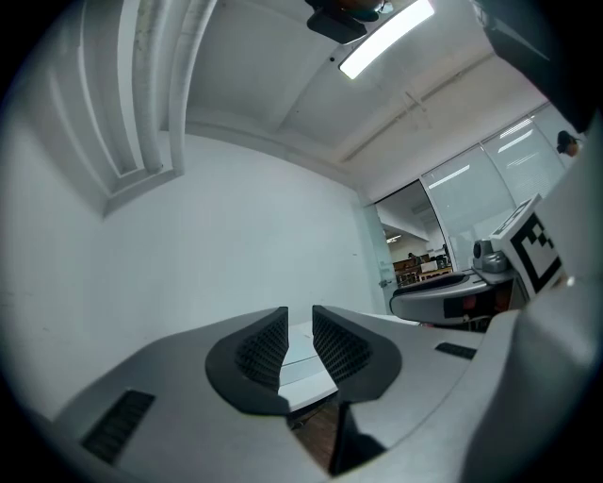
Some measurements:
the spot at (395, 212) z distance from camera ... 3.31 m
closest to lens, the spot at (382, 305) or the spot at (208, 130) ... the spot at (208, 130)
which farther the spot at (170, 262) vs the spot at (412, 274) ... the spot at (412, 274)
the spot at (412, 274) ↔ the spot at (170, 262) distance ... 4.94 m
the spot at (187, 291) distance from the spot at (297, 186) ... 1.29 m
